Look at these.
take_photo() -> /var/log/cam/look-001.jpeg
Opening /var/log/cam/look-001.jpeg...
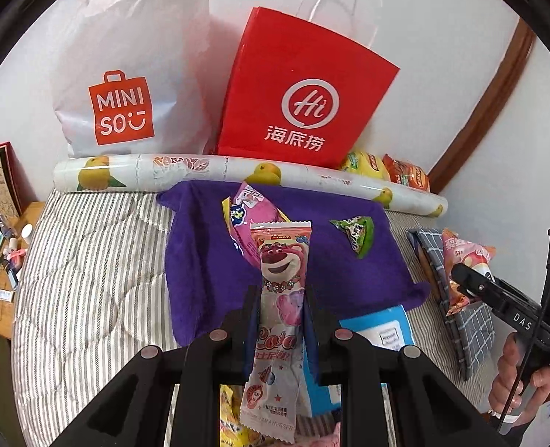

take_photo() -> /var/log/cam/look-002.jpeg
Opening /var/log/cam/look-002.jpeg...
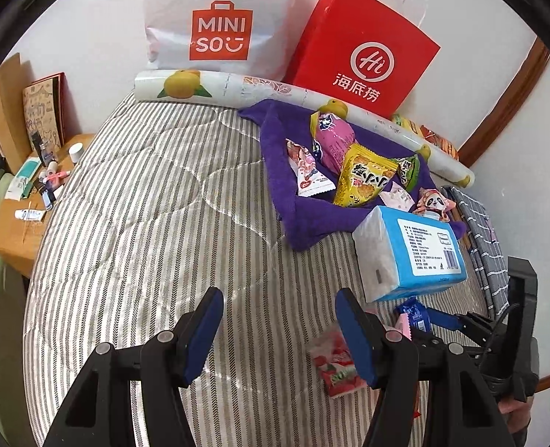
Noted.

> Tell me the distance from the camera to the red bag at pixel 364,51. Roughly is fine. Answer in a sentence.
It's 0.28m away.
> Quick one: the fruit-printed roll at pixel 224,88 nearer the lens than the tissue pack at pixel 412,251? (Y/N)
N.
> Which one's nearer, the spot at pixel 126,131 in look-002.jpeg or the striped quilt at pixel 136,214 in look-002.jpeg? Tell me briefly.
Should be the striped quilt at pixel 136,214 in look-002.jpeg.
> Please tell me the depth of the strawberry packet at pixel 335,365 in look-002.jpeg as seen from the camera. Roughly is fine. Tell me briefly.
About 0.16m from the camera.
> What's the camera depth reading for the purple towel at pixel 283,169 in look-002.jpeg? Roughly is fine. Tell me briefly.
Maybe 0.23m.
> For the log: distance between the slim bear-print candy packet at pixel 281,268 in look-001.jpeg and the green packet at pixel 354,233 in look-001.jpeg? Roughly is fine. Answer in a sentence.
My estimate is 0.25m.
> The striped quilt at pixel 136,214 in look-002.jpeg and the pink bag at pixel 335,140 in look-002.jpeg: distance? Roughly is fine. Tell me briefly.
Looks like 0.25m.
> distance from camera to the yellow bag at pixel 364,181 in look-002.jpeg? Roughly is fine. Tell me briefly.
Close to 0.23m.
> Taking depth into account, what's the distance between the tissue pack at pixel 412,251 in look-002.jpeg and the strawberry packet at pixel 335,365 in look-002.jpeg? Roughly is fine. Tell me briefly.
About 0.13m apart.
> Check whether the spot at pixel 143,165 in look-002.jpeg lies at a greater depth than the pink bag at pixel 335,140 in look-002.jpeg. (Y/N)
N.
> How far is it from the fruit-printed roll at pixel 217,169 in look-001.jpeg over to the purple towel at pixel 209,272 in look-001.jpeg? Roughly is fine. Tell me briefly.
Around 0.14m, point to point.
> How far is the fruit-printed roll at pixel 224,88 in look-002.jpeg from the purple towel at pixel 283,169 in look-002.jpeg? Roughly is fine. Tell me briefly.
Just about 0.18m.
